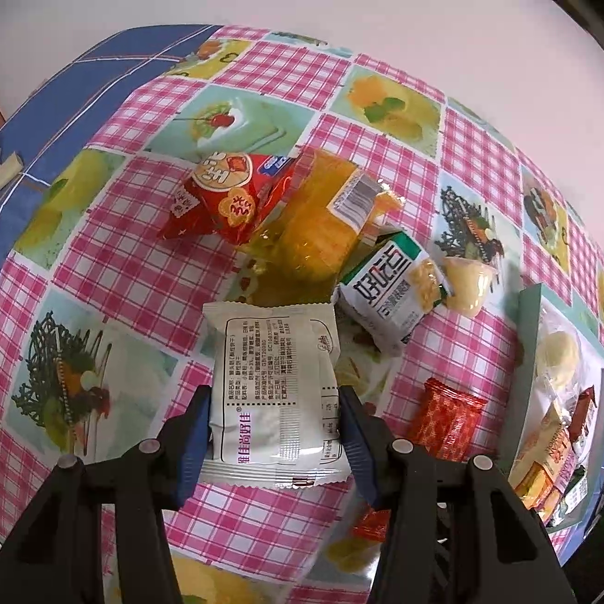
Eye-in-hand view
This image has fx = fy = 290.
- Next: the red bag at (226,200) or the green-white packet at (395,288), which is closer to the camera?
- The red bag is in front.
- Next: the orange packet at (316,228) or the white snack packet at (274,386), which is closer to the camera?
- The white snack packet is in front.
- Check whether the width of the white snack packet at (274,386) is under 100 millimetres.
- yes
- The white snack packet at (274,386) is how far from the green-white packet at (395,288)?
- Straight line: 9.6 centimetres.
